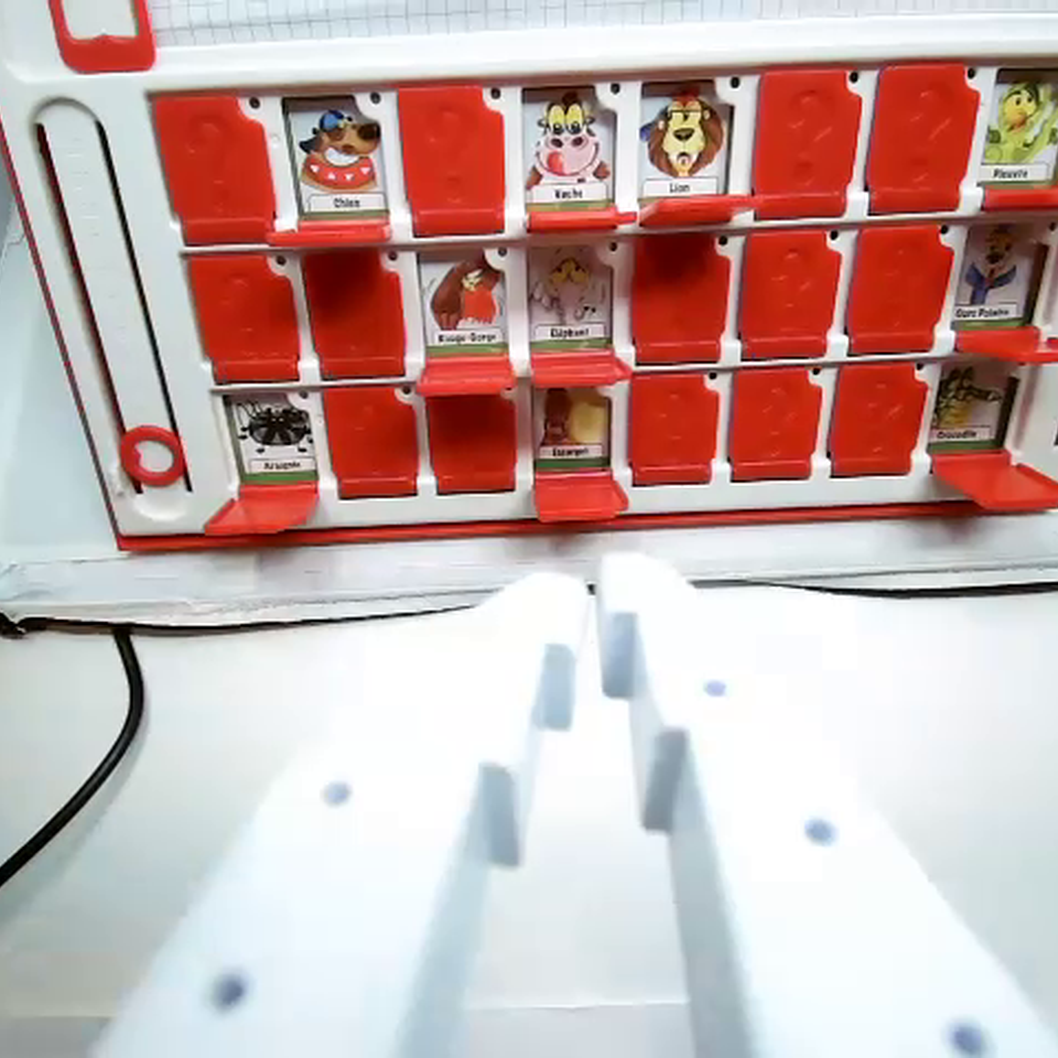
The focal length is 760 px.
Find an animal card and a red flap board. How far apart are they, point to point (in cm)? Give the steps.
Animal card: at (336, 144), depth ~ 21.2 cm
Red flap board: at (452, 133), depth ~ 20.8 cm
Difference across the image ~ 3.3 cm
Depth difference = 21.2 - 20.8 = 0.4 cm
Distance = sqrt(difference across the image**2 + depth difference**2) = sqrt(3.3**2 + 0.4**2) = 3.3 cm
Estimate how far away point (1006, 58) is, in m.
0.204
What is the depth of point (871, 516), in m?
0.257
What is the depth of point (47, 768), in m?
0.246
